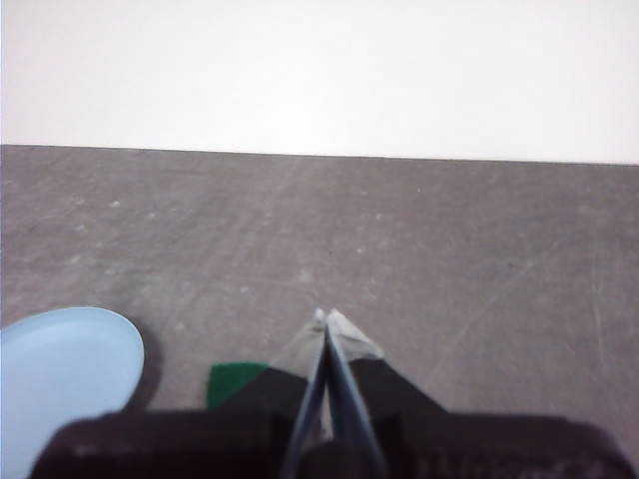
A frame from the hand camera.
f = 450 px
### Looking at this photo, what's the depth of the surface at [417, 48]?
about 0.713 m

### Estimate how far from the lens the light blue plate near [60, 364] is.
about 0.466 m

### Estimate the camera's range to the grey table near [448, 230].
about 0.626 m

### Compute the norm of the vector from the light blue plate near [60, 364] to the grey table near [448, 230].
about 0.493 m

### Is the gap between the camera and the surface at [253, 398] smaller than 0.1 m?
yes

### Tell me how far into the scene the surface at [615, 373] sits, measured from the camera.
about 0.428 m

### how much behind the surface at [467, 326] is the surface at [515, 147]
about 0.292 m

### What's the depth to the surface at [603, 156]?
about 0.757 m

